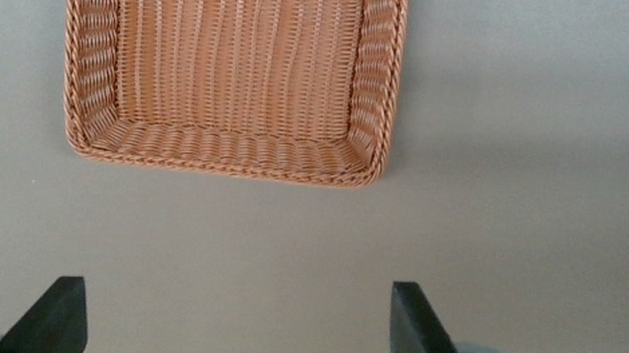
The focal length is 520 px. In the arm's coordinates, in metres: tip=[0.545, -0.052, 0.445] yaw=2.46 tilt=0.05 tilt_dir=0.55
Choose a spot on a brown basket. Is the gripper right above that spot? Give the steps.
Brown basket: pixel (233, 55)
Going straight down, the gripper lands at: (270, 114)
Error right in the picture ≈ -0.040 m
Error up in the picture ≈ 0.070 m
Picture right, in the arm's axes = (cos(yaw), sin(yaw)) = (cos(2.46), sin(2.46)) = (-0.777, 0.630)
Picture up, in the arm's axes = (-sin(yaw), cos(yaw)) = (-0.630, -0.777)
Move = error right * picture right + error up * picture up = -0.040 * (-0.777, 0.630) + 0.070 * (-0.630, -0.777) = (-0.013, -0.080) m
New position = tip + move = (0.545, -0.052) + (-0.013, -0.080) = (0.532, -0.132) m
Length of the move = sqrt((-0.013)^2 + (-0.080)^2) = 0.081 m
Lined up (within 0.02 m)? 0.081 >= 0.02, so no
